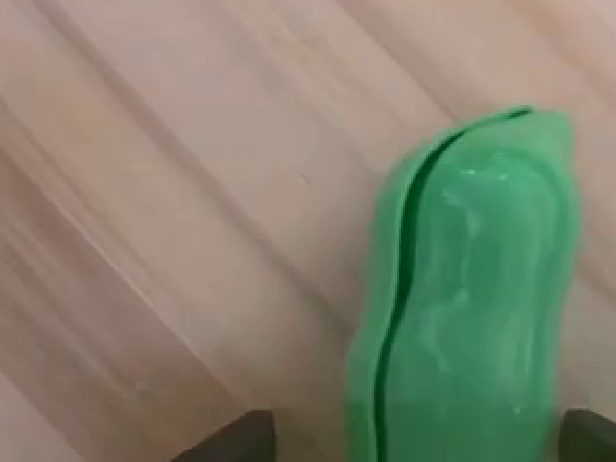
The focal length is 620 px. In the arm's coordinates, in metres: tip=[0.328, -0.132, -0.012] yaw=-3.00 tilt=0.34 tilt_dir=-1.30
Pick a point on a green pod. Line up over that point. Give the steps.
Green pod: pixel (453, 351)
Spot straight below the gripper: (429, 428)
Offset right in the picture ≈ 0.002 m
Offset up in the picture ≈ 0.015 m
Picture right, in the arm's axes = (cos(yaw), sin(yaw)) = (cos(-3.00), sin(-3.00)) = (-0.990, -0.141)
Picture up, in the arm's axes = (-sin(yaw), cos(yaw)) = (0.141, -0.990)
Move = offset right * picture right + offset up * picture up = 0.002 * (-0.990, -0.141) + 0.015 * (0.141, -0.990) = (0.000, -0.015) m
Goal = tip + move = (0.328, -0.132) + (0.000, -0.015) = (0.328, -0.147) m
Length of the move = sqrt(0.000^2 + (-0.015)^2) = 0.015 m
Lined up before moving (within 0.02 m)? 0.015 < 0.02, so yes
